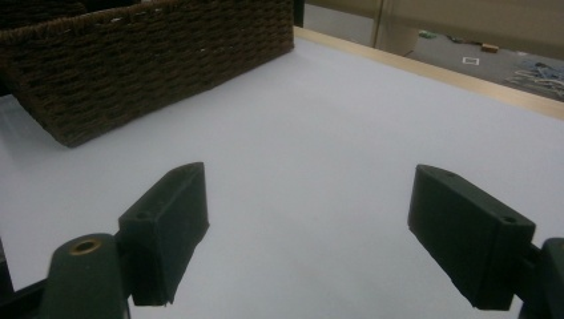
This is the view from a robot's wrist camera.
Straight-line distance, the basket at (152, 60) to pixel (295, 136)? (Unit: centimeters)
They're about 19.3 centimeters apart.

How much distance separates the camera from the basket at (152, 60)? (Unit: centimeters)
Looks like 34.0 centimeters.

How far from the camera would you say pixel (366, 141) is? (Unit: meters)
Maybe 0.314 meters.

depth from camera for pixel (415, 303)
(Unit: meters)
Depth: 0.188 meters.

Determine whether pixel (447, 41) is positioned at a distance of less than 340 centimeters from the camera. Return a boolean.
True

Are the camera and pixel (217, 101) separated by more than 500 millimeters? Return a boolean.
False

